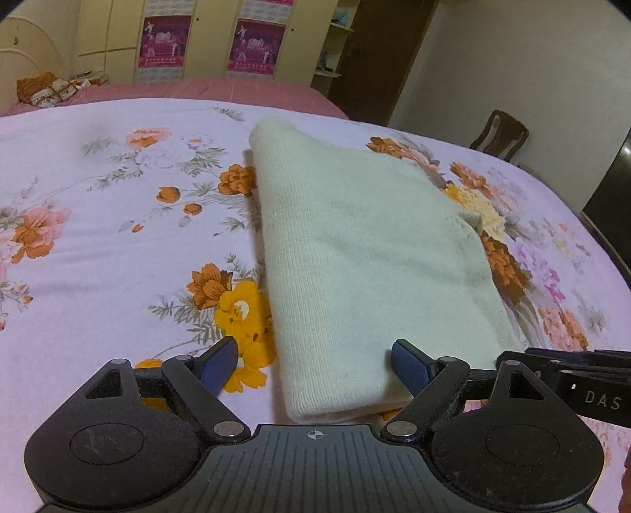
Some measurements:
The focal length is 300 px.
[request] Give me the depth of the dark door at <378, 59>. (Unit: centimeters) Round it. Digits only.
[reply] 238
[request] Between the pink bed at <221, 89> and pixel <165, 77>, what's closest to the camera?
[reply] pink bed at <221, 89>
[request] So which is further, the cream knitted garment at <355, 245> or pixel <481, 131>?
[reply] pixel <481, 131>
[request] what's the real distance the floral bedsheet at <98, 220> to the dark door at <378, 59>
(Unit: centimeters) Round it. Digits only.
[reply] 319
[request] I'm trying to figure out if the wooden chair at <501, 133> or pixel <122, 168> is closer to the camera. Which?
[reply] pixel <122, 168>
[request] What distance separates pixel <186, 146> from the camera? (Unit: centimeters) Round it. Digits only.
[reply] 28
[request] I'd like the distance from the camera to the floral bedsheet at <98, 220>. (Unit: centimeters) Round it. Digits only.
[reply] 18
